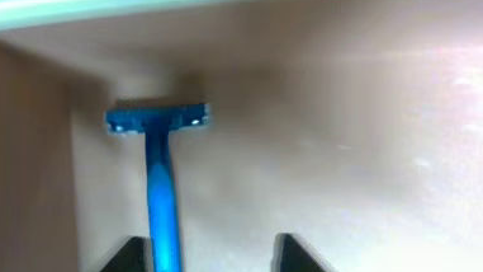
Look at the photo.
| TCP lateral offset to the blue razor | 2.0 cm left. |
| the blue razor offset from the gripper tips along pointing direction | 7.8 cm. |
